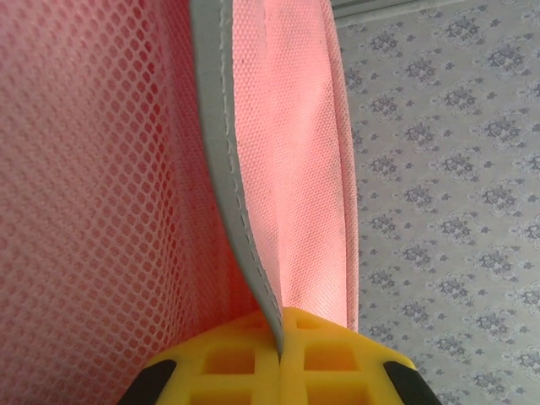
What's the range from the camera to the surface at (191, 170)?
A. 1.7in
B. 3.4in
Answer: B
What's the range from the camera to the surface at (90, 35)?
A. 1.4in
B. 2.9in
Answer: B
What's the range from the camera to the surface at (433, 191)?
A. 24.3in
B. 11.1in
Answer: A
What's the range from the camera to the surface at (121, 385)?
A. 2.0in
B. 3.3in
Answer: B
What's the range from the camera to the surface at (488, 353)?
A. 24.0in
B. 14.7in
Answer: A
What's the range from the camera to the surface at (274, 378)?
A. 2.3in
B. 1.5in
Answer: A
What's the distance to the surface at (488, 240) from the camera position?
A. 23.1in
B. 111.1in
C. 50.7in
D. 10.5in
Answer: A
